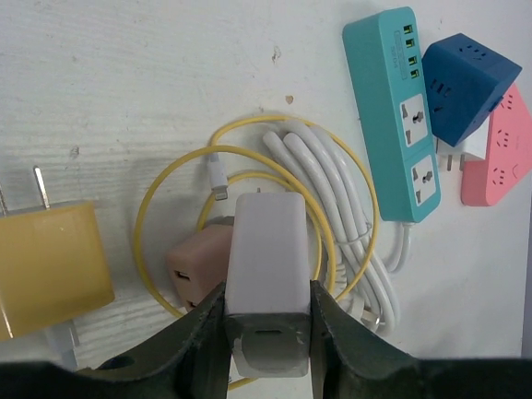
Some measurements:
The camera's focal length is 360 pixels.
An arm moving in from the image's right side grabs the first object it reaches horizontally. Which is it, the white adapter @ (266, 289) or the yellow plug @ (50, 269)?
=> the white adapter
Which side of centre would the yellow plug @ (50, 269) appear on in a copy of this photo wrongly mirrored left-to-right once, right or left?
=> right
